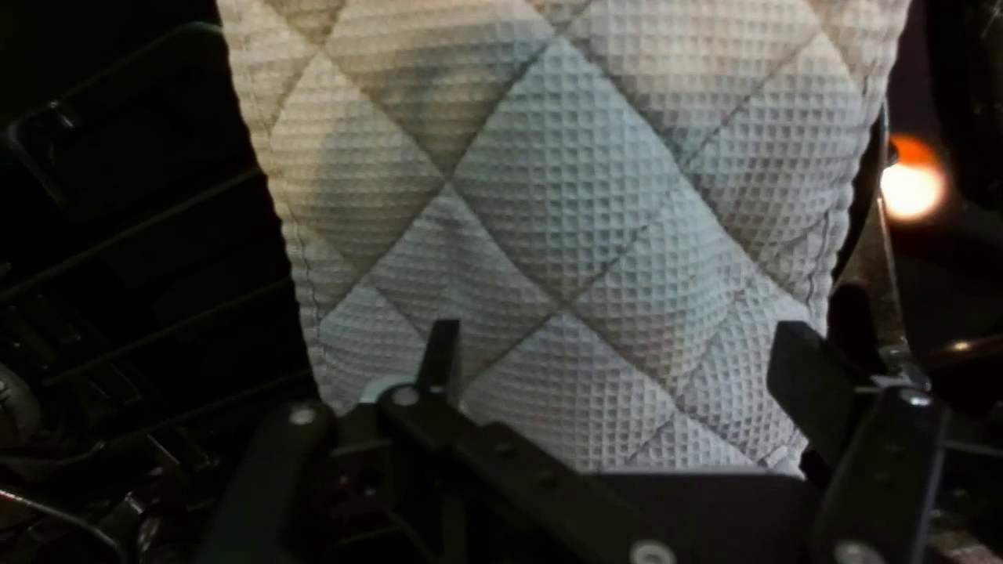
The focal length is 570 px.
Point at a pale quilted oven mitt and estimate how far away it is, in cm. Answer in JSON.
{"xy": [560, 204], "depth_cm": 15.4}
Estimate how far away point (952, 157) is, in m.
0.281
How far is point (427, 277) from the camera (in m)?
0.177
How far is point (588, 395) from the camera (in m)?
0.170
